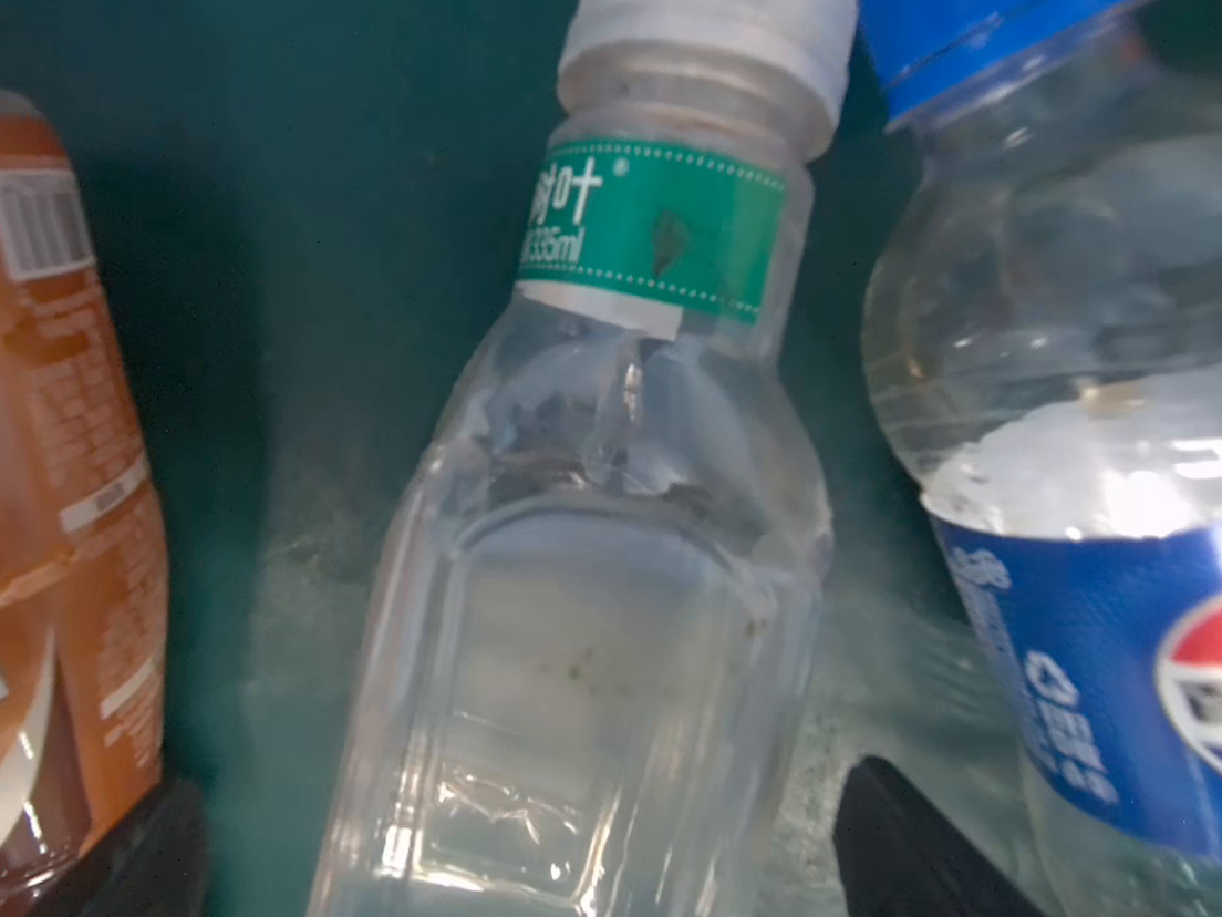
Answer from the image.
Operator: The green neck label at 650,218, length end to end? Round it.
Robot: 3 centimetres
